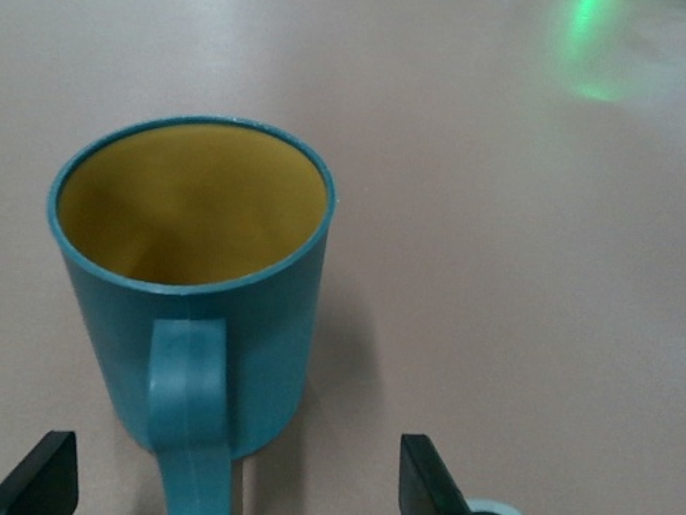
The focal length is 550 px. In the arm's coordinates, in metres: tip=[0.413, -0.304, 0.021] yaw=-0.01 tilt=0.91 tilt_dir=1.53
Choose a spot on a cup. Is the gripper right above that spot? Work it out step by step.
Cup: at (194, 301)
Spot straight below the gripper: (241, 442)
Error right in the picture: about -0.010 m
Error up in the picture: about 0.005 m
Picture right, in the arm's axes = (cos(yaw), sin(yaw)) = (cos(-0.01), sin(-0.01)) = (1.000, -0.010)
Picture up, in the arm's axes = (-sin(yaw), cos(yaw)) = (0.010, 1.000)
Move = error right * picture right + error up * picture up = -0.010 * (1.000, -0.010) + 0.005 * (0.010, 1.000) = (-0.010, 0.005) m
New position = tip + move = (0.413, -0.304) + (-0.010, 0.005) = (0.403, -0.299) m
Distance to move = sqrt((-0.010)^2 + 0.005^2) = 0.011 m
Lined up (within 0.02 m)? 0.011 < 0.02, so yes
